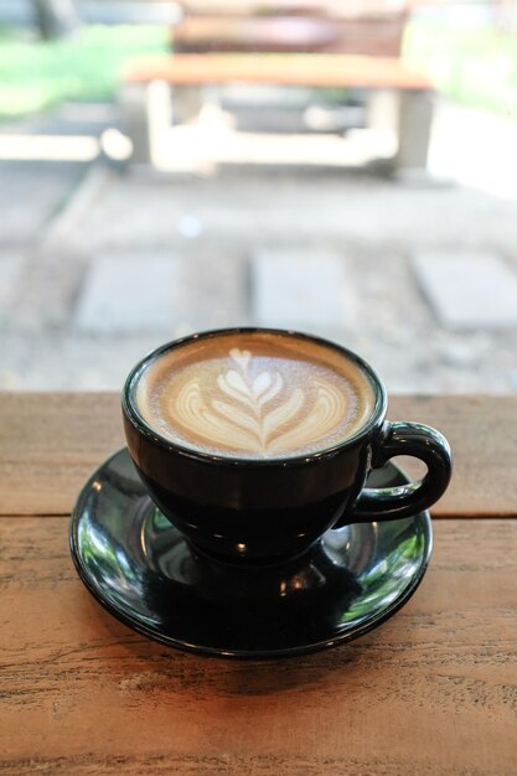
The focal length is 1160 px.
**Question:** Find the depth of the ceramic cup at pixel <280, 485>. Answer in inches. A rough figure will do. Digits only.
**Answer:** 17

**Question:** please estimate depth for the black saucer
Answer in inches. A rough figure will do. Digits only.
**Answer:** 18

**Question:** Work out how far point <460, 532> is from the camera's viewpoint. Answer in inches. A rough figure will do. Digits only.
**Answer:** 20

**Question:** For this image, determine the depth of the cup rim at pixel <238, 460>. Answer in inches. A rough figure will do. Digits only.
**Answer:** 17

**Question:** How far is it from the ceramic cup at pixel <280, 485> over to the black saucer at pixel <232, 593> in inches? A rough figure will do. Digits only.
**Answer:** 2

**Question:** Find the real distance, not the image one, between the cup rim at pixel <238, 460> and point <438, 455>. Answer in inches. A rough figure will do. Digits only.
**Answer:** 3

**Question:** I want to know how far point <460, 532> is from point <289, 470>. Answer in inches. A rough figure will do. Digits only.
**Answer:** 5

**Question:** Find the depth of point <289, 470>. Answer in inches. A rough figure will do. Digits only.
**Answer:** 17

